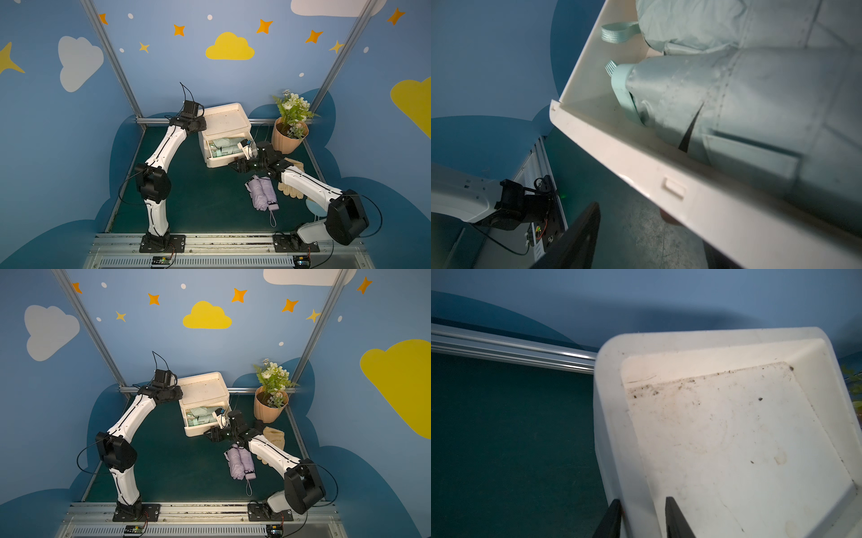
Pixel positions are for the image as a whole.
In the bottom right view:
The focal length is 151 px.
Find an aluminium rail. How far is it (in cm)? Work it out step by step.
Location: (512, 355)
Edge pixels: (509, 362), (513, 338)
Size in the image = sqrt((513 - 509)^2 + (362 - 338)^2) = 24 px
Real size ≈ 4.1 cm
Distance = focal length * real size / size in the image = 151 * 4.1 / 24 = 25.8 cm
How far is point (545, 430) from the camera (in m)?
0.31
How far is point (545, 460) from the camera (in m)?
0.29
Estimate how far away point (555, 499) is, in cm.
28.1
